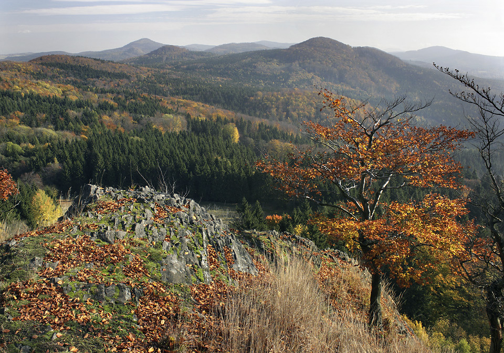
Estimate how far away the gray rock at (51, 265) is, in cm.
583.6
